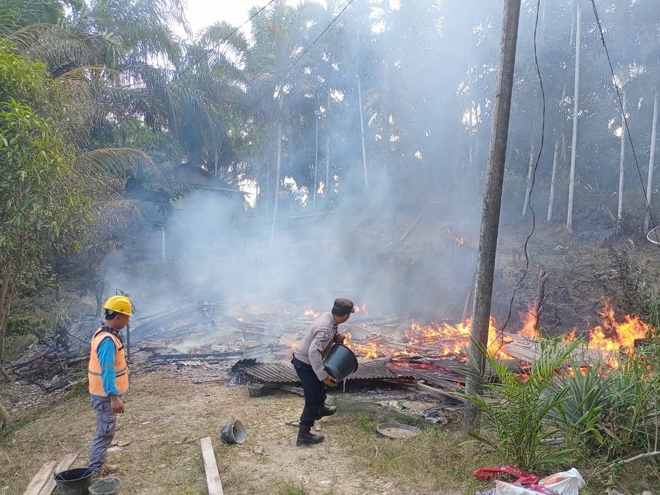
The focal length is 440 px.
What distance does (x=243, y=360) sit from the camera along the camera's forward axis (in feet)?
28.8

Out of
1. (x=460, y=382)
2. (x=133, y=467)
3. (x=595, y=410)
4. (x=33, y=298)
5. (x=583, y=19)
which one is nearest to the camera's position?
(x=595, y=410)

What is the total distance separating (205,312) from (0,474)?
9.53 meters

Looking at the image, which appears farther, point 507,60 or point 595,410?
point 507,60

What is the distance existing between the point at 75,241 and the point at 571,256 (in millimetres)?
16337

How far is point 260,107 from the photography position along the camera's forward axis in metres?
23.6

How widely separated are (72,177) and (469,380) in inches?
258

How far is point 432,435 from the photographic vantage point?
5333 mm

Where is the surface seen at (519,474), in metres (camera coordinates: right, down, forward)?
(1.68, 2.00, 3.80)

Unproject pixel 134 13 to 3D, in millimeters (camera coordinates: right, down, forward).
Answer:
(-7057, -8471, 16017)

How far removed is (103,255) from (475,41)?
69.2 feet

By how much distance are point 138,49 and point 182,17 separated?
2.49 m

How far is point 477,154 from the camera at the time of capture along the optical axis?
82.9ft

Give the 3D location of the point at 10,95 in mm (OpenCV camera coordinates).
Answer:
(-3959, -1892, 5541)

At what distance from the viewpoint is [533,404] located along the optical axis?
4046 mm

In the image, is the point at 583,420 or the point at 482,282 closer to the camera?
the point at 583,420

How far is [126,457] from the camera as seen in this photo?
5.15 metres

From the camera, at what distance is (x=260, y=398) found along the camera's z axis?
733cm

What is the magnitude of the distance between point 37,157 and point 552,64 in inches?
904

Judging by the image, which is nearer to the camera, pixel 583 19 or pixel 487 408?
pixel 487 408

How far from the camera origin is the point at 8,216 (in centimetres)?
551

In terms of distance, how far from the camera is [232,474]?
467 centimetres

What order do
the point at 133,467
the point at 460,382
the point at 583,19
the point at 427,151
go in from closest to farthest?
the point at 133,467 → the point at 460,382 → the point at 583,19 → the point at 427,151
